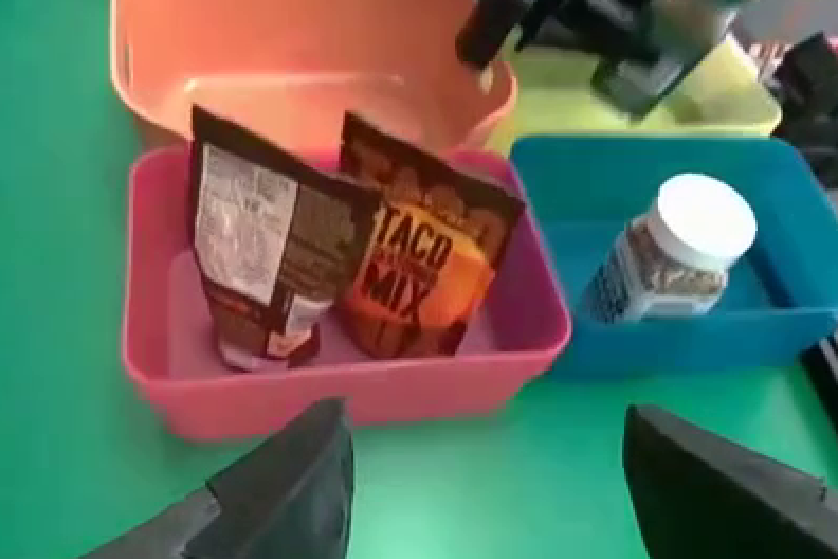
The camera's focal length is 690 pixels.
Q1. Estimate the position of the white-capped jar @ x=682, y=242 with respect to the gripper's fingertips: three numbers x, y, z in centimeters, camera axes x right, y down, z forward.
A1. 9.4, -4.8, 17.9

